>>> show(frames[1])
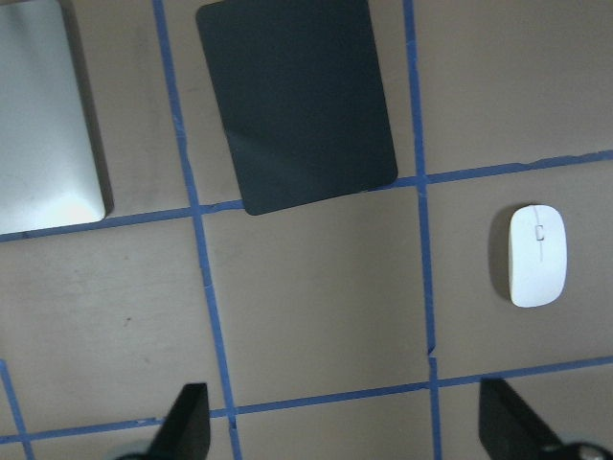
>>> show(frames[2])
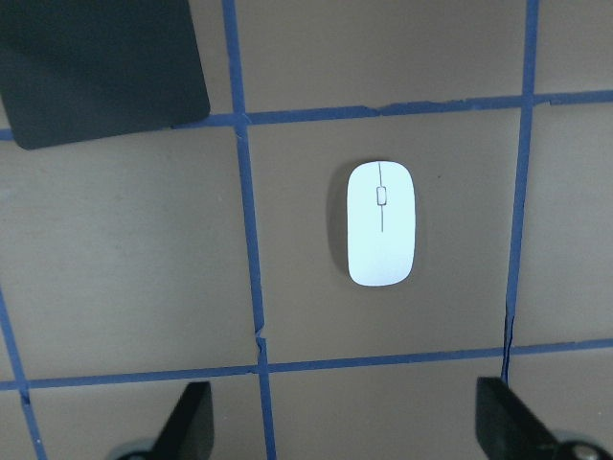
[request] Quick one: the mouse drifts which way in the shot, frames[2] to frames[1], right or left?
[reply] right
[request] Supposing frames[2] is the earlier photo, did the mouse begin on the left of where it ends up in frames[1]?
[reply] yes
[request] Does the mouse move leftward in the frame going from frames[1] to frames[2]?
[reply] yes
